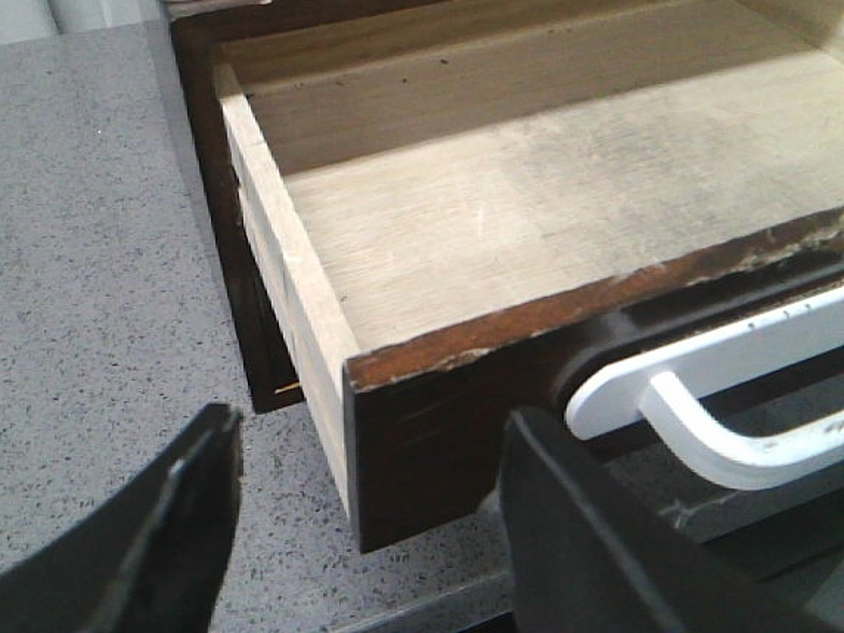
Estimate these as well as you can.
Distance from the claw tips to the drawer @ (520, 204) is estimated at eight inches.
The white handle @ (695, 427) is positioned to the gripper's right.
